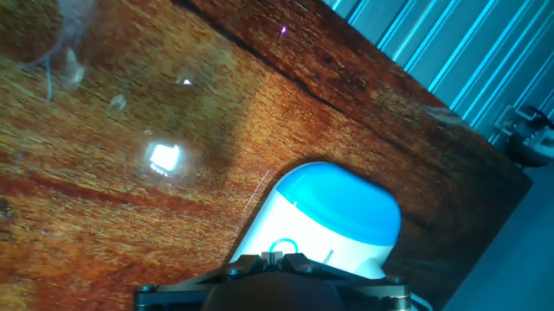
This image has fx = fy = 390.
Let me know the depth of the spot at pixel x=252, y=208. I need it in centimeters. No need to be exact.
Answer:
35 cm
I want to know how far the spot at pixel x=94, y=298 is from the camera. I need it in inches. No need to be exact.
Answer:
13 in
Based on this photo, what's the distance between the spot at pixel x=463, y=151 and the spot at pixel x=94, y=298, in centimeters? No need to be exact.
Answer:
39 cm
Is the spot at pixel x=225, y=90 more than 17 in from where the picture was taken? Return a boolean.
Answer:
False
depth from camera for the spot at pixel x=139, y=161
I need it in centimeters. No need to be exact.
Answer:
30 cm
